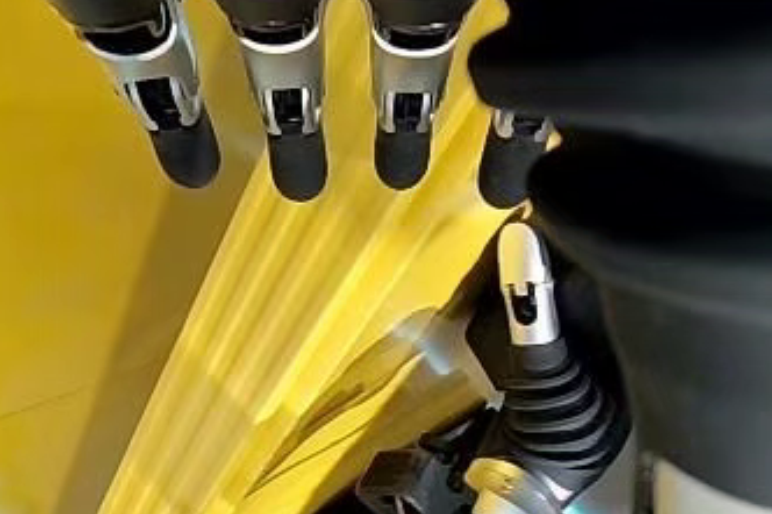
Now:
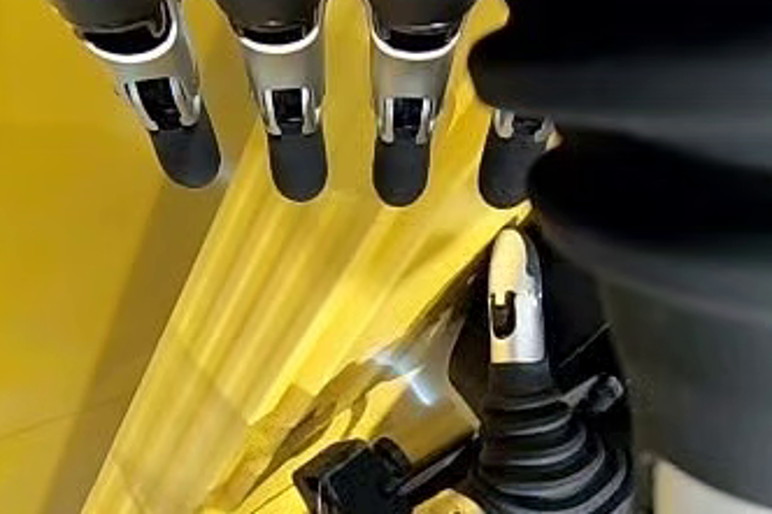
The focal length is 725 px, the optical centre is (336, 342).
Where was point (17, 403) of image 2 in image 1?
[43, 374]
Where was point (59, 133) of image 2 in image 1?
[80, 110]
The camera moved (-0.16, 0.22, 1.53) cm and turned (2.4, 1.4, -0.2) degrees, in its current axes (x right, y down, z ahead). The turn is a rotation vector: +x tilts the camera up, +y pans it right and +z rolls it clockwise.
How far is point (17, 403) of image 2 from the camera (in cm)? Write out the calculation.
Same point in image 1: (43, 374)
Lens distortion: small
With the camera's turn undone = (43, 374) rotated by (-2.4, -1.4, 0.2) degrees = (21, 404)
Disparity in x = 21 - 17 = 4 px, too small to triangulate
Depth ≈ 85.6 cm
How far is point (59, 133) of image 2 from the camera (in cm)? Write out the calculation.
Same point in image 1: (80, 110)
Lens distortion: small
With the camera's turn undone = (80, 110) rotated by (-2.4, -1.4, 0.2) degrees = (64, 140)
Disparity in y = 140 - 133 = 7 px, too small to triangulate
Depth ≈ 60.3 cm
